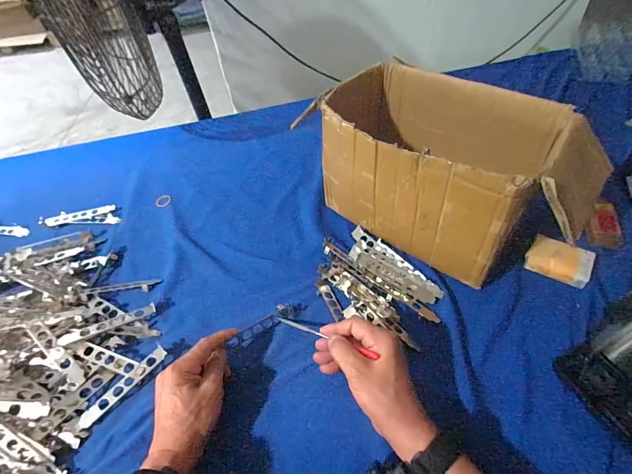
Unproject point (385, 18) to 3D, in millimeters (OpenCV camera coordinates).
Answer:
(217, -685, 1066)

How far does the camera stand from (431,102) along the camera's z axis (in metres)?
0.557

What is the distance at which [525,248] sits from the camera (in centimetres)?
48.8

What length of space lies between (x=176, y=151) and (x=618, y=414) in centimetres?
88.0

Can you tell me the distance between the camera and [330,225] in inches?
22.88

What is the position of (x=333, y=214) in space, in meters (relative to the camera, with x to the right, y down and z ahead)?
(0.032, -0.039, 0.600)

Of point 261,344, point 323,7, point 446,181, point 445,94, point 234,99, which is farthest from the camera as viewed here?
point 234,99

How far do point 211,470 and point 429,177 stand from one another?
1.303 ft

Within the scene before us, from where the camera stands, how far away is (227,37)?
1.034 m

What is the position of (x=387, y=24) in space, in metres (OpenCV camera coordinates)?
(0.227, -0.674, 1.077)

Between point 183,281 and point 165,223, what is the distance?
149mm

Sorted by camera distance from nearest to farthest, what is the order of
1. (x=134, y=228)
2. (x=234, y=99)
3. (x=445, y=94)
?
(x=445, y=94) < (x=134, y=228) < (x=234, y=99)

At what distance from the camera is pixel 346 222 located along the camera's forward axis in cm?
58.6

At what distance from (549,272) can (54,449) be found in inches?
25.79

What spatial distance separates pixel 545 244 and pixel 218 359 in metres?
0.473

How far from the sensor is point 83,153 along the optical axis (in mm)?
819

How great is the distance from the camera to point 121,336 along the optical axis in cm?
48.5

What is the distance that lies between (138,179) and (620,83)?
1099 mm

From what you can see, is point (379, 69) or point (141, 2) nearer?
point (379, 69)

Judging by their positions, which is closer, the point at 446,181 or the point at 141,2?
the point at 446,181

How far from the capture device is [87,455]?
391mm

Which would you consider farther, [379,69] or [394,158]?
[379,69]

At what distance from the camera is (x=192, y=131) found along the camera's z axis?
2.834 ft
